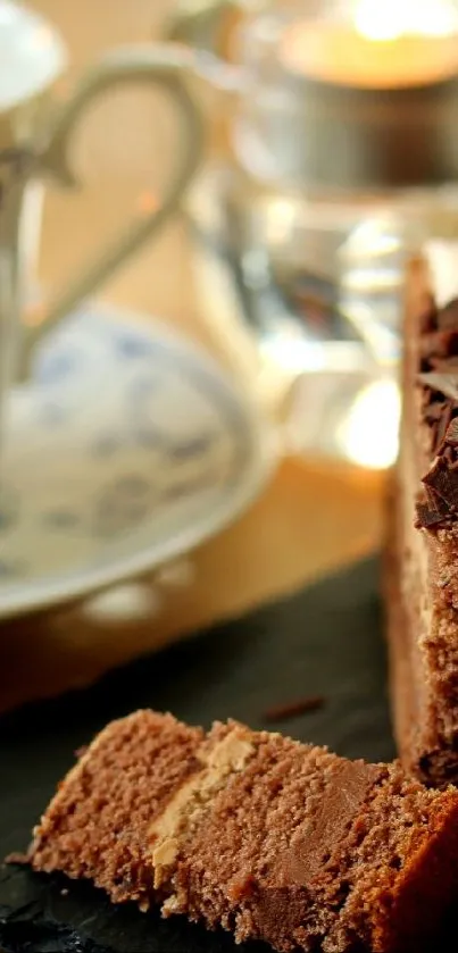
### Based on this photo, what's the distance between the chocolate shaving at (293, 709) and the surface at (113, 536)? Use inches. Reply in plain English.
The vector from the chocolate shaving at (293, 709) to the surface at (113, 536) has a length of 2 inches.

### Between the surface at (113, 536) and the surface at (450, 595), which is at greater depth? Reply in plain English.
Measured from the camera, the farther of the surface at (113, 536) and the surface at (450, 595) is the surface at (113, 536).

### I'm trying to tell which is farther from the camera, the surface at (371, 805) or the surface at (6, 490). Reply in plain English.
Of the surface at (371, 805) and the surface at (6, 490), the more distant from the viewpoint is the surface at (6, 490).

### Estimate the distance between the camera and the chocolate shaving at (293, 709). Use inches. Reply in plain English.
The camera sees the chocolate shaving at (293, 709) at a depth of 15 inches.

